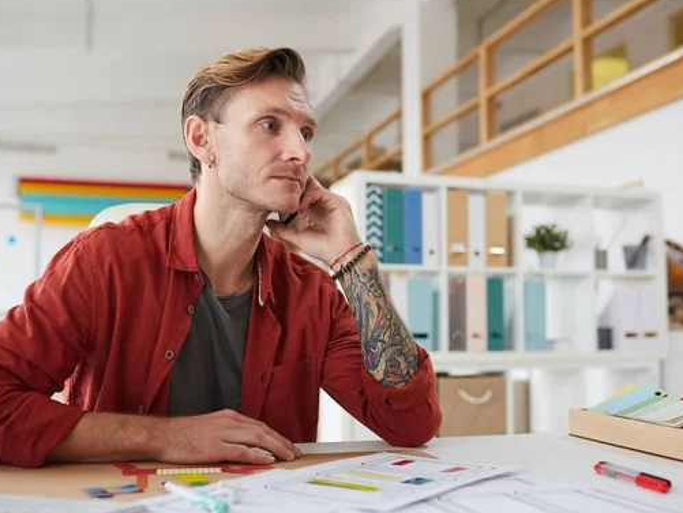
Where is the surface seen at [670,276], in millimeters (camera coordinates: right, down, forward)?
(1695, 102, 3761)

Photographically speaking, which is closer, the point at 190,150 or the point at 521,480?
the point at 521,480

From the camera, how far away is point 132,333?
1.30 meters

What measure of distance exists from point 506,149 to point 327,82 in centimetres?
328

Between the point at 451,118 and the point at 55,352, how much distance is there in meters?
5.36

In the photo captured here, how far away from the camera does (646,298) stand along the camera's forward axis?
348 cm

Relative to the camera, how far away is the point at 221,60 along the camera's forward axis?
1485 millimetres

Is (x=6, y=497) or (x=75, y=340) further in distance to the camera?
(x=75, y=340)

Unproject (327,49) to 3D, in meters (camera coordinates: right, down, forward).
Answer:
(-0.13, -2.04, 7.17)

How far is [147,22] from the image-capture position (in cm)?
702

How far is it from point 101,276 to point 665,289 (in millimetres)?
2995

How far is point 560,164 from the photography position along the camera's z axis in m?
5.06

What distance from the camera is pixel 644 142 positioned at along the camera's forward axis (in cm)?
424

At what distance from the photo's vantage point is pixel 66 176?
9.40 meters

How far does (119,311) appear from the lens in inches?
50.3

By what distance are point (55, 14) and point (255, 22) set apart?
6.34 feet

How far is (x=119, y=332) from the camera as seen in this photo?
4.22 ft

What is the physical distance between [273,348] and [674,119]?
339 cm

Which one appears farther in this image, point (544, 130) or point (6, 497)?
point (544, 130)

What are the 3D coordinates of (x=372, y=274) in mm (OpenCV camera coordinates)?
(61, 36, 1418)

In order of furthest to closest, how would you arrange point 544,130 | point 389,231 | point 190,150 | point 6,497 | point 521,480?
point 544,130 → point 389,231 → point 190,150 → point 521,480 → point 6,497

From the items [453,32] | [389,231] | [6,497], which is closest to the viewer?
[6,497]

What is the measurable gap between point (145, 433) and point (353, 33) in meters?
6.66
